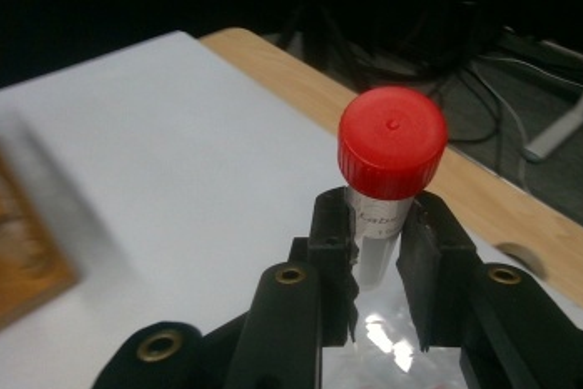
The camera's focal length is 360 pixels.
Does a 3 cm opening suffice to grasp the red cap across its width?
Yes
